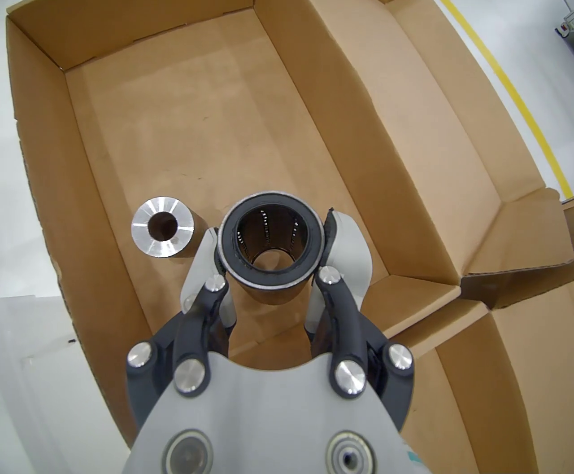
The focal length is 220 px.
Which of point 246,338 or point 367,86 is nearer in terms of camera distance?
point 367,86

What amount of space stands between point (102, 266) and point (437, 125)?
11.43 inches

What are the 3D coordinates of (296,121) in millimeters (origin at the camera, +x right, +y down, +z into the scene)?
(15, -99, 199)

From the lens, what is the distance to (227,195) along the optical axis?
0.185 meters

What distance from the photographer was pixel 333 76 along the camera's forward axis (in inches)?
6.10

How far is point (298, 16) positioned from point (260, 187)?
13.8cm

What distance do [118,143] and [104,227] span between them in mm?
75

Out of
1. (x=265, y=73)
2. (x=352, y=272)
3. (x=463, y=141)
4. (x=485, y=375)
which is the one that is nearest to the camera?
(x=352, y=272)

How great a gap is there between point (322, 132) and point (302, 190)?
57mm

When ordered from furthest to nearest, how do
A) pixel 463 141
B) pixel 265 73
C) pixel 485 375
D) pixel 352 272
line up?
pixel 463 141, pixel 265 73, pixel 485 375, pixel 352 272

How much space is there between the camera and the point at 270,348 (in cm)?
16.0

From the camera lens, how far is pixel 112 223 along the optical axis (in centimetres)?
17.3

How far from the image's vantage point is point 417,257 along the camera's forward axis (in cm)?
15.0

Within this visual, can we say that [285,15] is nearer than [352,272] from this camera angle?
No

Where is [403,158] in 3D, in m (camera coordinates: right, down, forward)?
(0.078, -0.044, 0.133)

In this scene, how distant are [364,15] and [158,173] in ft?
0.801

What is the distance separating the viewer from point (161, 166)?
183mm

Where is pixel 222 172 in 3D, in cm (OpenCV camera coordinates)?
(-5.1, -4.8, 18.7)

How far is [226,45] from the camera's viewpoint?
203 millimetres

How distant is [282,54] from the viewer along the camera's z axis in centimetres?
19.9

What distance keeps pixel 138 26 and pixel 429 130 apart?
0.272 m

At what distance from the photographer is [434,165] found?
146mm

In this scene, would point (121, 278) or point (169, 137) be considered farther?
point (169, 137)
